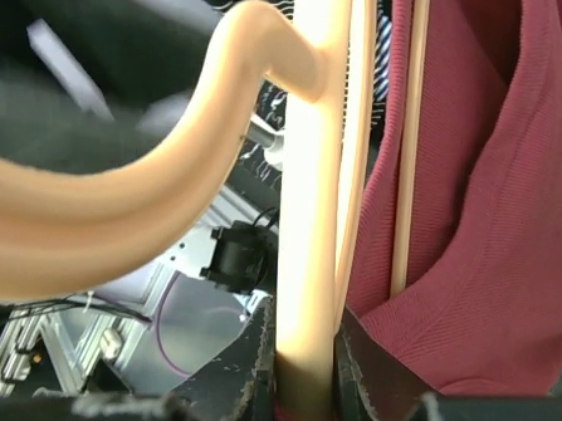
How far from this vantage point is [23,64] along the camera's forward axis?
20.9 cm

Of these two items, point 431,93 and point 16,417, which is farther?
point 431,93

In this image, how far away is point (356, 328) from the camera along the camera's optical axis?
0.366ft

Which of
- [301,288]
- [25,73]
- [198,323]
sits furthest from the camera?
[198,323]

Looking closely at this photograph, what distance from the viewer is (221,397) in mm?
76

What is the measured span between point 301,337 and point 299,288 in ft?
0.03

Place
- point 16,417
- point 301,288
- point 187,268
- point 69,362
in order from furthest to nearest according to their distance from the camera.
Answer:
point 69,362 → point 187,268 → point 301,288 → point 16,417

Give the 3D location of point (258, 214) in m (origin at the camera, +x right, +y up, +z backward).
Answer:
(-0.035, -0.007, -0.797)

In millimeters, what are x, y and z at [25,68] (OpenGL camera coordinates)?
(-103, 57, -210)

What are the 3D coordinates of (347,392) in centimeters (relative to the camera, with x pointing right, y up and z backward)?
(1.1, -2.9, -7.7)

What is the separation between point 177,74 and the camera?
8.46 inches

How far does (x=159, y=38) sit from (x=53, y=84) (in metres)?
0.05

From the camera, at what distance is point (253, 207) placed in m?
0.81

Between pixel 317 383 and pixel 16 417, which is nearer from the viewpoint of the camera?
pixel 16 417

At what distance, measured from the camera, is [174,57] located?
0.21 m

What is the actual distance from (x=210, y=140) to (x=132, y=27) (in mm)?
162

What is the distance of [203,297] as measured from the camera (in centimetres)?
82.4

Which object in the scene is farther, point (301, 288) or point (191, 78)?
point (191, 78)

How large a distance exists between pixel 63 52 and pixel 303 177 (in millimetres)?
173

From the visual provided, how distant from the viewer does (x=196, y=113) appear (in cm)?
6.8

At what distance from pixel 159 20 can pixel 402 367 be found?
0.17 metres

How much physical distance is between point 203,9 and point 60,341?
813 millimetres

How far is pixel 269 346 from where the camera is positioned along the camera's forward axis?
0.10 m
